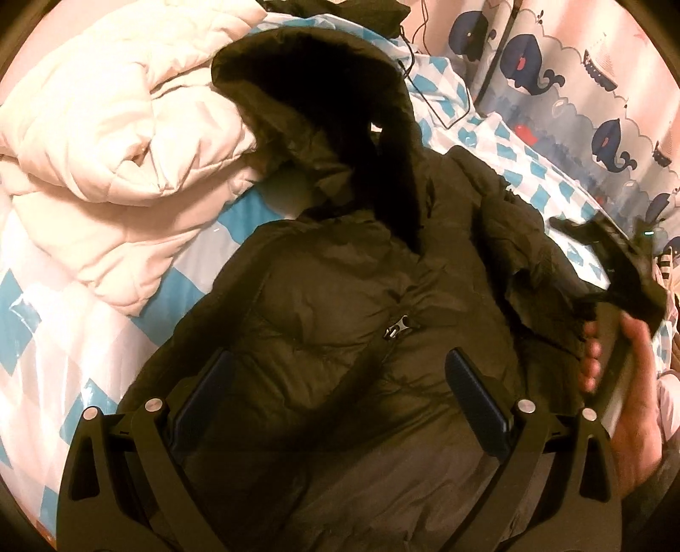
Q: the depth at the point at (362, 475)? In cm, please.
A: Approx. 11.7 centimeters
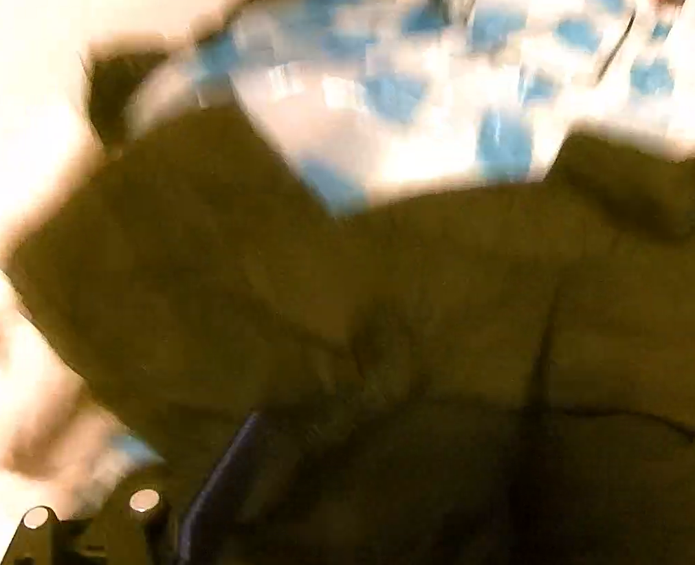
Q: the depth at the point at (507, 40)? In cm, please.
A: Approx. 37.3 centimeters
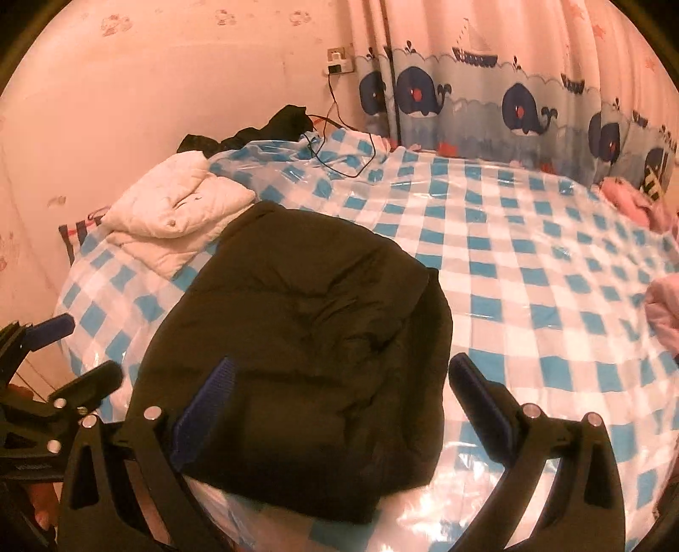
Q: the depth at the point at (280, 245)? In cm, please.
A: Approx. 28.2 centimeters
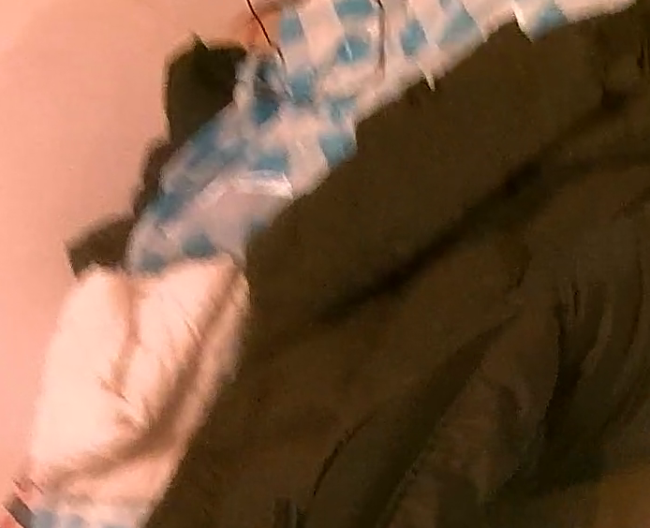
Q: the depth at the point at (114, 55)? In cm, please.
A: Approx. 124.5 centimeters
